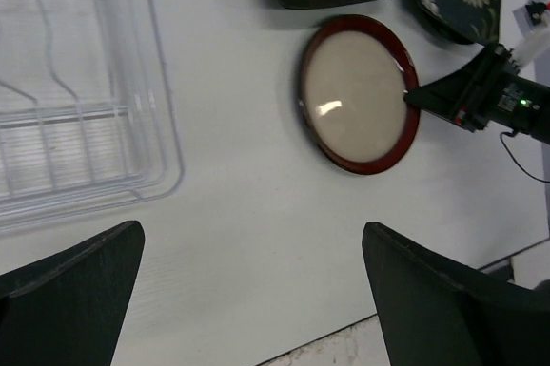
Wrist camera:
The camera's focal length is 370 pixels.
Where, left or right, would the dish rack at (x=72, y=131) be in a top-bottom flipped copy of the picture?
Left
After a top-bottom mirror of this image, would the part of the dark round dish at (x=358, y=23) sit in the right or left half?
Right
